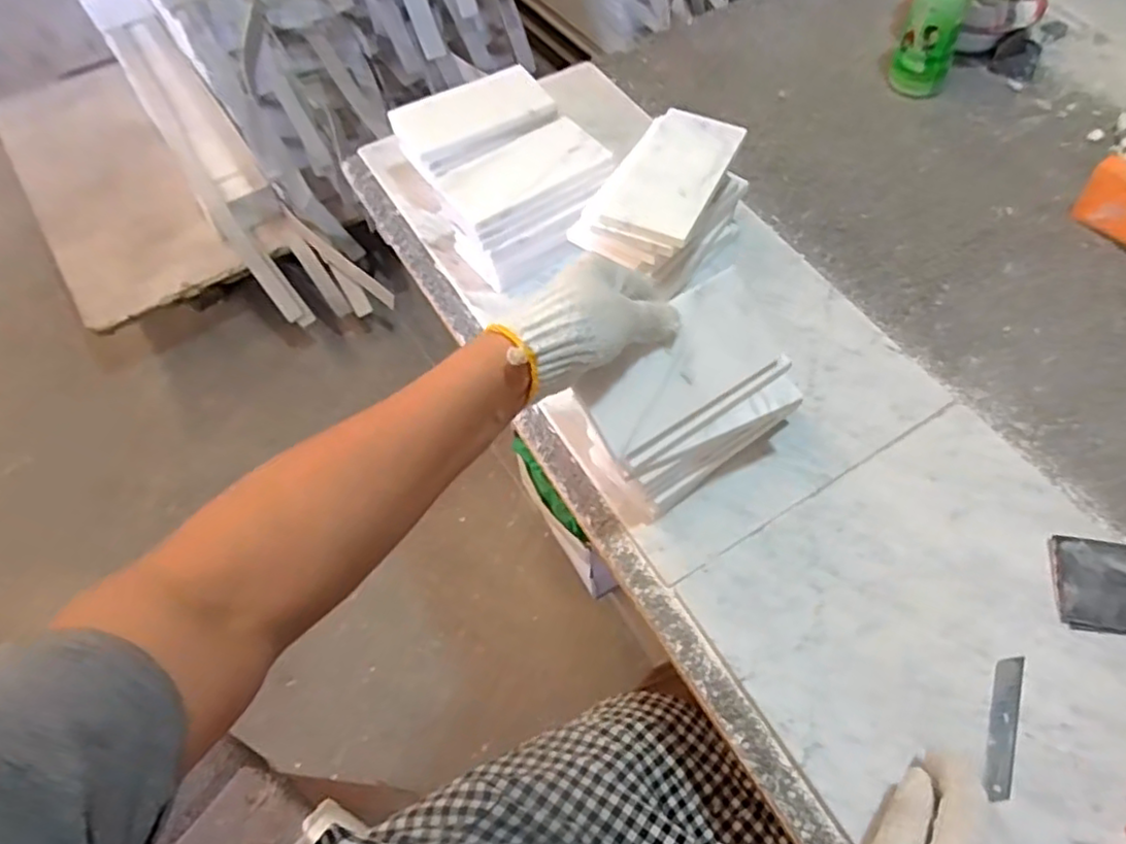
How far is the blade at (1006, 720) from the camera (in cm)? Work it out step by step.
Endpoints: (1010, 657), (995, 802)
True size ≈ 9.8 cm
Apparent size = √((1010 − 995)² + (802 − 657)²) = 146 px
Focal length ≈ 670 px
Depth = focal length × true size / apparent size = 670 × 9.8 / 146 = 45.0 cm
